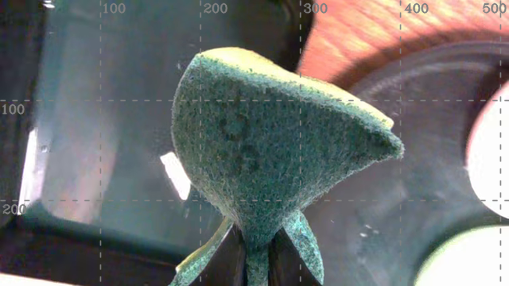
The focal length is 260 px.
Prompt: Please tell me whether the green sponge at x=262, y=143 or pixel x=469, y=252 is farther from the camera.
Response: Pixel x=469, y=252 is the farther one.

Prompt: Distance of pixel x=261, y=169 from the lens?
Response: Roughly 7.5 centimetres.

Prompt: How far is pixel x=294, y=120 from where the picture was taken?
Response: Its depth is about 7.2 centimetres.

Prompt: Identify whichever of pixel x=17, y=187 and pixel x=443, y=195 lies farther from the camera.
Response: Pixel x=443, y=195 sits farther back.

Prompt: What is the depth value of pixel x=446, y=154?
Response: Approximately 25.8 centimetres.

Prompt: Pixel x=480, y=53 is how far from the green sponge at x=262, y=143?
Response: Looks like 26.5 centimetres.

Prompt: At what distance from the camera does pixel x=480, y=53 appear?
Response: Pixel x=480, y=53 sits about 22.9 centimetres away.

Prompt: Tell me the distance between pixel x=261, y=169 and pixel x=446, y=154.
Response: Just about 26.4 centimetres.

